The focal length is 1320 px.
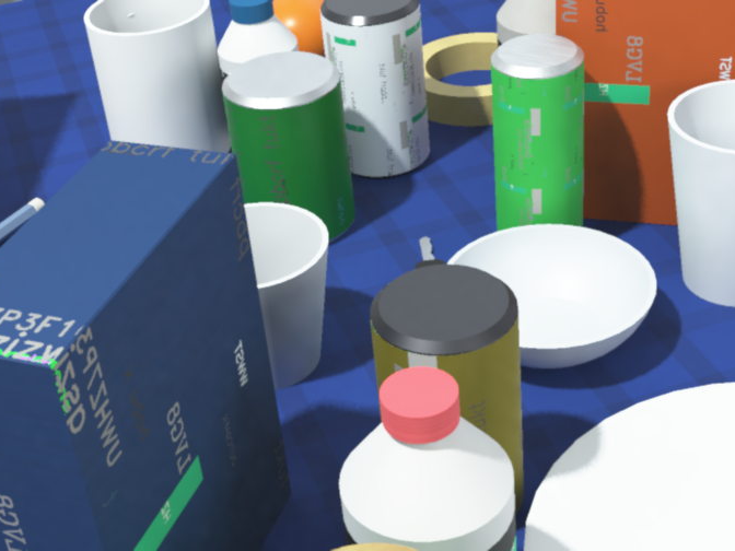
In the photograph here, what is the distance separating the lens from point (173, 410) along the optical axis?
533mm

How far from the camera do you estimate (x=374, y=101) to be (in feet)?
2.884

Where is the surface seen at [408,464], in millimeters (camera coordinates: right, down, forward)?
(15, 71, 498)

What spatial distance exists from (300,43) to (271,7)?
0.390ft

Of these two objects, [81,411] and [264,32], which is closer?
[81,411]

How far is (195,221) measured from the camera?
1.734 ft

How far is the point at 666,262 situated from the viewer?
807mm

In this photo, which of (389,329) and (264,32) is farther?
(264,32)

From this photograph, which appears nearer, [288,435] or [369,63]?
[288,435]

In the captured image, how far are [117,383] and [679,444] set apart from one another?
0.301 metres

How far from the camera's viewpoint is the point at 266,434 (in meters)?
0.626

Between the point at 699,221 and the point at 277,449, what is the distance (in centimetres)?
27.4

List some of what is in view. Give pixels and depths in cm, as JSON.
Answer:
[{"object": "box", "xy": [114, 367], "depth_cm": 48.4}, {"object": "bowl", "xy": [567, 289], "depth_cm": 78.0}, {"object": "bottle", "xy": [428, 473], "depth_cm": 49.7}, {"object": "can", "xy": [538, 131], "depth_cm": 75.8}]

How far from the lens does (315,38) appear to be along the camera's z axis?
1026 millimetres

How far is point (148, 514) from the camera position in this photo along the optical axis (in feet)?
1.719

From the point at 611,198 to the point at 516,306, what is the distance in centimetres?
27.8

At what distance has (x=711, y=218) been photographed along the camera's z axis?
0.731m

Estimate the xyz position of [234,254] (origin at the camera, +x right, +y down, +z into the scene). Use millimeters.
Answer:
(-57, -9, 567)
